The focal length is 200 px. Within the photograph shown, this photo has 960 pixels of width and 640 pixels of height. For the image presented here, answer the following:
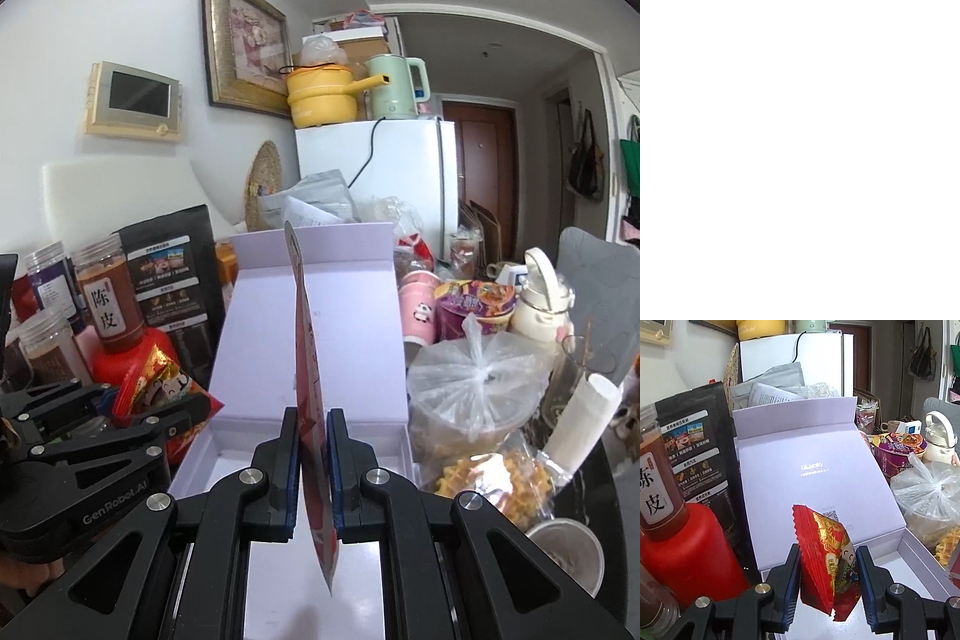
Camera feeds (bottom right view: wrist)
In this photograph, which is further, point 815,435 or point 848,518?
point 815,435

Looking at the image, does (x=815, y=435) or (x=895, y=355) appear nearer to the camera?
(x=815, y=435)

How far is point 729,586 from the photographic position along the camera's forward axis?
195mm

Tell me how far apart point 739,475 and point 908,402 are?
288.6 centimetres

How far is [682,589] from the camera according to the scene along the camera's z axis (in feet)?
0.498

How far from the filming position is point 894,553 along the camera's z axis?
286mm

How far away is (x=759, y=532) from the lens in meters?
0.256

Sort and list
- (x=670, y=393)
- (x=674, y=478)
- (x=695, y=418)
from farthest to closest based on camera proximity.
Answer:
(x=670, y=393), (x=695, y=418), (x=674, y=478)

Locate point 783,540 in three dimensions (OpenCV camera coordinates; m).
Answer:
(-0.023, 0.077, 0.251)

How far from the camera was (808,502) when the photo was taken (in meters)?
0.280

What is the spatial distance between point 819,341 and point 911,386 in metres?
2.215

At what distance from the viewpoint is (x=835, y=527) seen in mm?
93

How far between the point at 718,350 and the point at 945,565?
987mm

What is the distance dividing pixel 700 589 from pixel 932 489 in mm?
342

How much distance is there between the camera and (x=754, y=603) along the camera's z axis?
66mm

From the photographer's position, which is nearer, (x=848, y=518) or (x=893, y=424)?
(x=848, y=518)

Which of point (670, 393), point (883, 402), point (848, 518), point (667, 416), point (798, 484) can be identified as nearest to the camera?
point (667, 416)

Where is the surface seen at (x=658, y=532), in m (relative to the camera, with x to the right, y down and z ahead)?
(-0.135, 0.045, 0.151)

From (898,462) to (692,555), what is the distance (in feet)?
1.338

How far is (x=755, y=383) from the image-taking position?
457 mm

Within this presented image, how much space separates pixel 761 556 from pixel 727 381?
423 mm

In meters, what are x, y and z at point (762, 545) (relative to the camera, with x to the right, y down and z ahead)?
(-0.049, 0.082, 0.247)

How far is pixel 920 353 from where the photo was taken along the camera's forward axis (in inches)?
60.54
